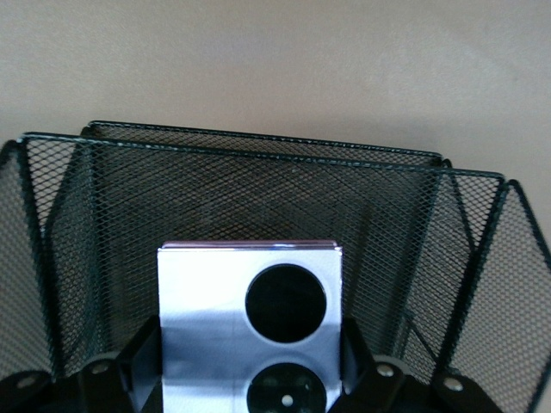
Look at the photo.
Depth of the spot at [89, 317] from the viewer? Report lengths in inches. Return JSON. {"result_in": 8.9}
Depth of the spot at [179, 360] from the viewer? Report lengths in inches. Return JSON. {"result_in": 5.4}
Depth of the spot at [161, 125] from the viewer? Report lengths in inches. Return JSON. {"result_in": 8.3}
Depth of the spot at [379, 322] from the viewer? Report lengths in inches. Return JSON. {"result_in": 11.2}
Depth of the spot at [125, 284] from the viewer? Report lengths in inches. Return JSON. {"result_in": 9.6}
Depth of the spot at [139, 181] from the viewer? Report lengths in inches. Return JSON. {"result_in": 8.6}
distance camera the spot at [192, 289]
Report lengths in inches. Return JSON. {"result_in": 5.3}
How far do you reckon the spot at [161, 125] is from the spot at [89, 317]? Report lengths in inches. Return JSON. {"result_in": 5.5}
